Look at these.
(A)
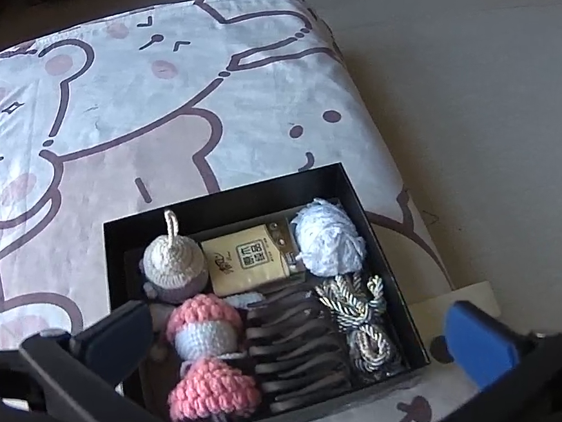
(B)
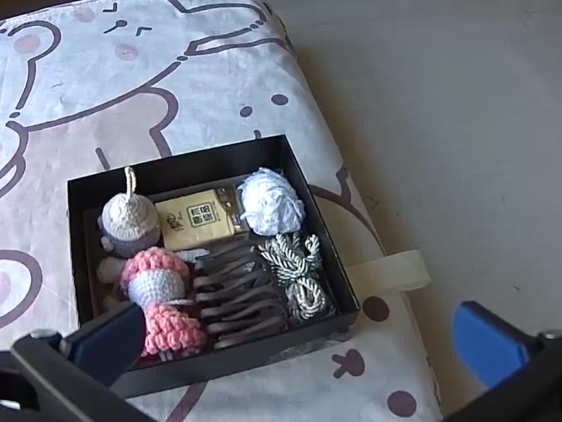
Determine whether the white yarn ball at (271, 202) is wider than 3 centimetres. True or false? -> true
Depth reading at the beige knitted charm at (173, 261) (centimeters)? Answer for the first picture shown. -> 33.8 centimetres
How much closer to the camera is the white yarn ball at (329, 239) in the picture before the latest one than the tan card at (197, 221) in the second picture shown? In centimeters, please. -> 5.5 centimetres
